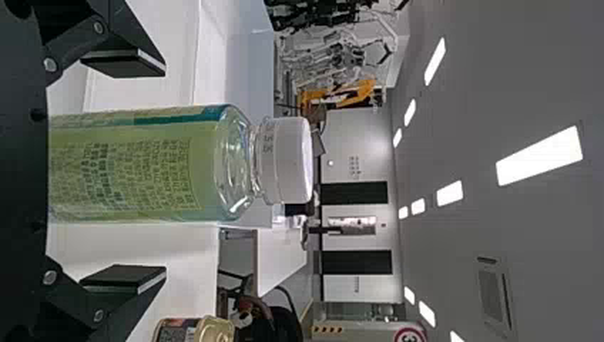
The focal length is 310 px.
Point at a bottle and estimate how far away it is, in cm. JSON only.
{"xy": [173, 164], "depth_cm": 12.3}
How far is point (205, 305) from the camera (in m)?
0.426
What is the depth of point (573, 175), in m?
2.271
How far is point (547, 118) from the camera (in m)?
2.511
